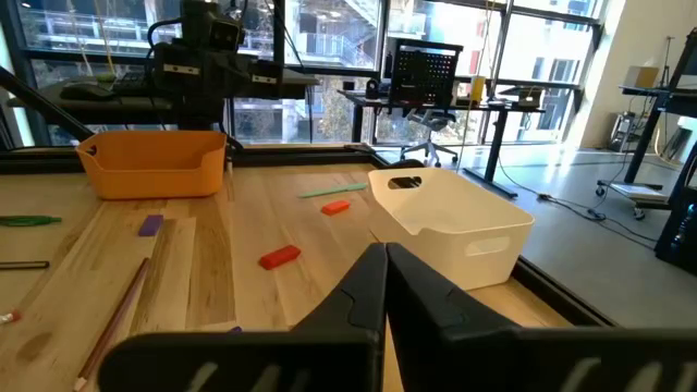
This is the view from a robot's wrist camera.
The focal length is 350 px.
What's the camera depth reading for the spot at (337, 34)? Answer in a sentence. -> The image puts the spot at (337, 34) at a depth of 11.0 feet.
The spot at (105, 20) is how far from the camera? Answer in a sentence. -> Measured from the camera, the spot at (105, 20) is 9.1 feet away.
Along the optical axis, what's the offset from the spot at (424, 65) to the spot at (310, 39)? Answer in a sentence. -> How much farther the spot at (310, 39) is than the spot at (424, 65) from the camera: 2.8 feet.
